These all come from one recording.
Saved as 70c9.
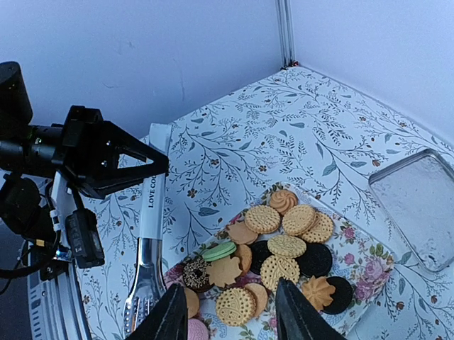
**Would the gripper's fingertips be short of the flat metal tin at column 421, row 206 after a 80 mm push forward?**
yes

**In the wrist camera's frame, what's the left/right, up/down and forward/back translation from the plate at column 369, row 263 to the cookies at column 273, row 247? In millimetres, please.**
left by 127 mm, up by 29 mm, forward by 13 mm

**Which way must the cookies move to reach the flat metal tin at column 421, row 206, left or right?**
right

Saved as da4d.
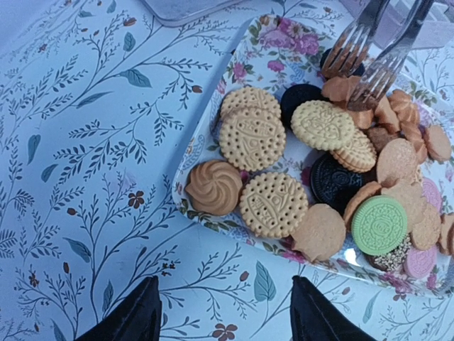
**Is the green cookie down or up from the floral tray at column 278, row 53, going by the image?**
down

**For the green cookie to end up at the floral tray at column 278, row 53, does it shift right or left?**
left

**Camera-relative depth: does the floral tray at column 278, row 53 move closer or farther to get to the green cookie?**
closer

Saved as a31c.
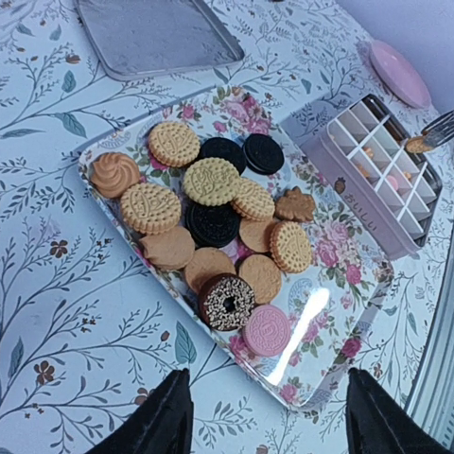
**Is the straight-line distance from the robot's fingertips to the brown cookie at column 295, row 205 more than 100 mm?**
yes

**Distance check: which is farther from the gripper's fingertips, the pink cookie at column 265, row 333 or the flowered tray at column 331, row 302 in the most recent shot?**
the flowered tray

